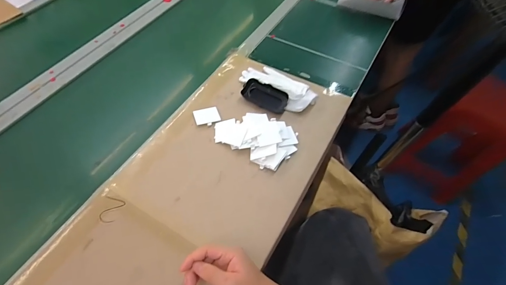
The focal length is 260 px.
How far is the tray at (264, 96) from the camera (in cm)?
61.9
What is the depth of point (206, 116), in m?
0.604
